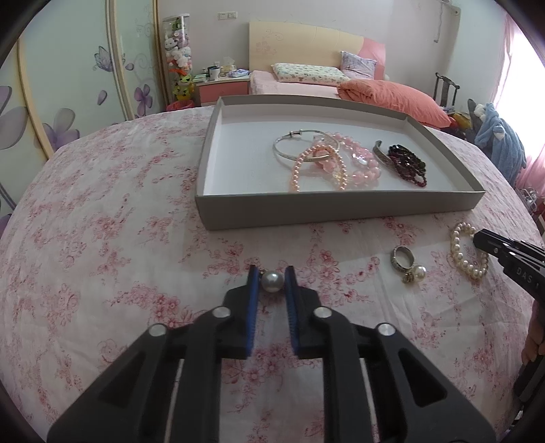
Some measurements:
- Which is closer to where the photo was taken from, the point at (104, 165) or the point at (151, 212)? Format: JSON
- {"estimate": "point at (151, 212)"}
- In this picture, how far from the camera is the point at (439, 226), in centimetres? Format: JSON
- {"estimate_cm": 16.3}
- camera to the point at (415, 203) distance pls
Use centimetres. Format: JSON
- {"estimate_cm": 15.1}
